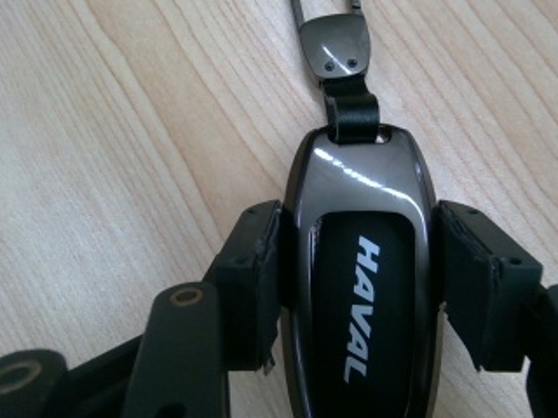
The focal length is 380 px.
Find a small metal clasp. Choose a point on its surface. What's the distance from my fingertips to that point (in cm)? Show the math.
Where the fingertips would meet: at (356, 237), depth ≈ 11.2 cm
Small metal clasp: at (333, 35), depth ≈ 11.3 cm
Forward = object depth − fingertip depth = 11.3 − 11.2 = 0.1 cm
Right of the fingertips ≈ -0.7 cm
Down from the fingertips ≈ -6.0 cm
Total distance = √(forward² + right² + down²) = √(0.1² + (-0.7)² + (-6.0)²) = 6.0 cm
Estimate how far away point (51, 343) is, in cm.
10.8
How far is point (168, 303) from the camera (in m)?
0.065
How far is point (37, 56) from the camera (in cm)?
12.1
